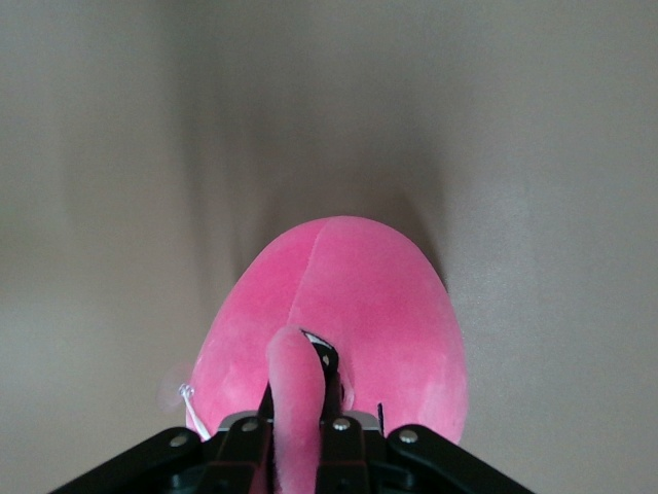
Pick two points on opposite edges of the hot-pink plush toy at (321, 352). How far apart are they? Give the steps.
Actual span ≈ 14.4 cm
Edges: (190, 399), (452, 307)
Span in the image = √((452 - 190)² + (399 - 307)²) = 278 px
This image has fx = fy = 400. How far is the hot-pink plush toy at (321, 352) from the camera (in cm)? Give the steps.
Depth = focal length × actual span / span in the image = 400 × 14.4 / 278 = 20.7 cm
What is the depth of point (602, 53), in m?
0.246
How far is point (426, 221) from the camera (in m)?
0.285
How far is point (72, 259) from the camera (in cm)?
36.7
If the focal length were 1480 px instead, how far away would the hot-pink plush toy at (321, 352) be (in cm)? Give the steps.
Depth = focal length × actual span / span in the image = 1480 × 14.4 / 278 = 76.7 cm
